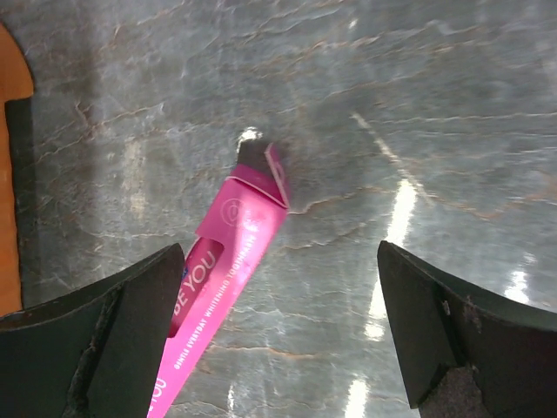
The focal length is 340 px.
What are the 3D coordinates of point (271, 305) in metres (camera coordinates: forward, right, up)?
(0.209, -0.008, -0.058)

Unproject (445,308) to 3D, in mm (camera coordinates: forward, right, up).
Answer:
(88, 42, -25)

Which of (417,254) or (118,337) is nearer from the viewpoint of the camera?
(118,337)

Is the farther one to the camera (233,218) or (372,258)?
(372,258)

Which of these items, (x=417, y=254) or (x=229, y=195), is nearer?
(x=229, y=195)

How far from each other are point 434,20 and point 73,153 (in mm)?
206

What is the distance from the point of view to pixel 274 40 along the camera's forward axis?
171 mm

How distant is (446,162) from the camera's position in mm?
179

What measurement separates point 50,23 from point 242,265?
16.4cm

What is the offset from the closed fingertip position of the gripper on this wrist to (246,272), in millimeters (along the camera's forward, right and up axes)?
(15, -16, -11)

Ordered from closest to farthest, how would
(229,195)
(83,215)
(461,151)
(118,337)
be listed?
1. (118,337)
2. (229,195)
3. (461,151)
4. (83,215)

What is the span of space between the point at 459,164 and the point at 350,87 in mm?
70

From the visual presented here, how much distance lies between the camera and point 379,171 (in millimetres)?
183

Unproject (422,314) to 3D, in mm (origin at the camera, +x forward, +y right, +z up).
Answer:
(102, 42, -31)

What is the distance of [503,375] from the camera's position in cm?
6.4

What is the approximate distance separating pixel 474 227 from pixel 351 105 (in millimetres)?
95

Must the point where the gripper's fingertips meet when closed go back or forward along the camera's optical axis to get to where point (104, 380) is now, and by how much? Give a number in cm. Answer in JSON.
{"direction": "back", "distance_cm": 6.3}

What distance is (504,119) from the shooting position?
0.171m

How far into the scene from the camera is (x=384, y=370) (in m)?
0.214

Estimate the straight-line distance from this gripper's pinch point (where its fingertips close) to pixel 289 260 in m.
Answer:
0.053

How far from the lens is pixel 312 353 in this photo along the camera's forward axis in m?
0.216

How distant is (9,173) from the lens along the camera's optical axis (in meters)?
0.173

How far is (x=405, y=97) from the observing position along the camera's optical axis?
0.173m

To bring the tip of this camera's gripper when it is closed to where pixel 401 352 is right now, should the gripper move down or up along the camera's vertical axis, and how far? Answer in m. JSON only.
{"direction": "down", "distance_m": 0.032}

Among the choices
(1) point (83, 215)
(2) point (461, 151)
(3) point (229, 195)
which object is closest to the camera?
(3) point (229, 195)

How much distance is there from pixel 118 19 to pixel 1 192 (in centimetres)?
10.6

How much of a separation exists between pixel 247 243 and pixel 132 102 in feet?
0.337
